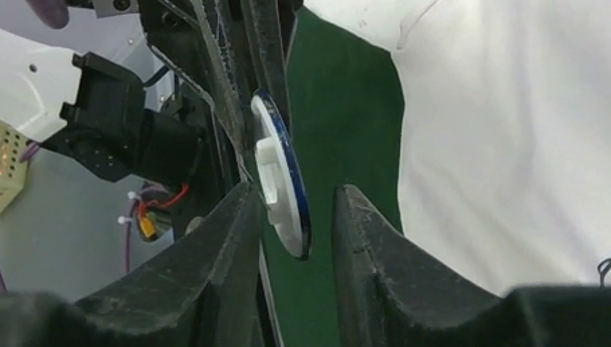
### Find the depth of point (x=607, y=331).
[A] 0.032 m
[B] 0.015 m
A

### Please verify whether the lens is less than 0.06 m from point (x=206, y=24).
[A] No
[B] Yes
A

